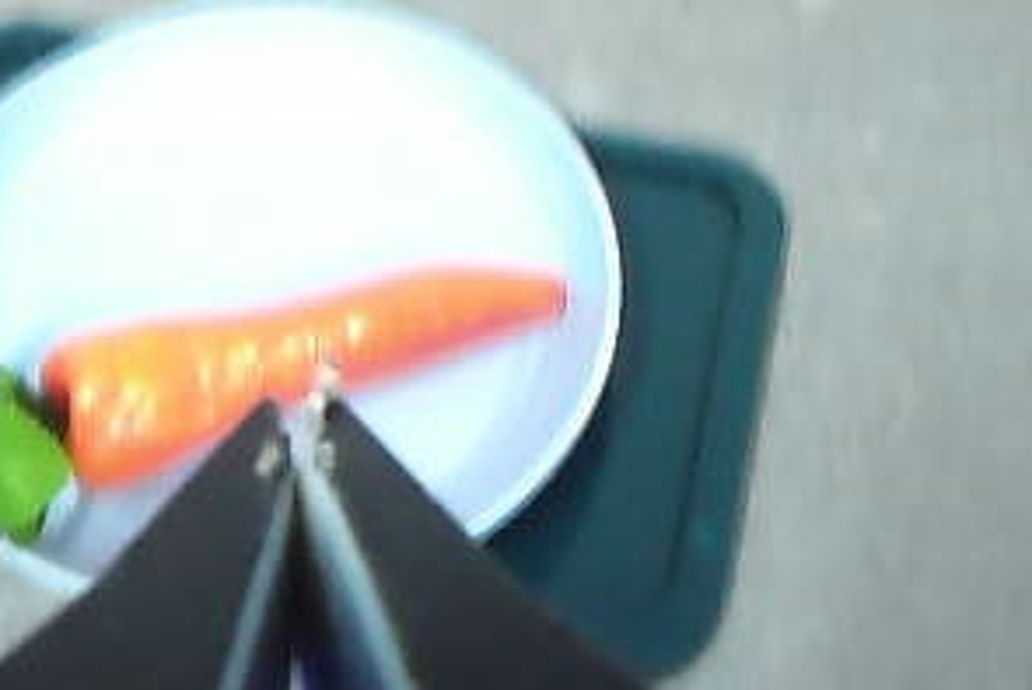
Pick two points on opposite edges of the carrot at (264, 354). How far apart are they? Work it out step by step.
Physical size ≈ 12.4 cm
Edges: (68, 420), (519, 270)
Apparent size = √((519 - 68)² + (420 - 270)²) = 475 px
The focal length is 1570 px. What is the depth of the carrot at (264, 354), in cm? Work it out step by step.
Depth = focal length × physical size / apparent size = 1570 × 12.4 / 475 = 41.0 cm
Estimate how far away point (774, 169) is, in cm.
46.9
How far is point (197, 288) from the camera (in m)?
0.45
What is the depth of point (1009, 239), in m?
0.45
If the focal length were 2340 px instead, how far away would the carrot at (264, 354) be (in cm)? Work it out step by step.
Depth = focal length × physical size / apparent size = 2340 × 12.4 / 475 = 61.1 cm
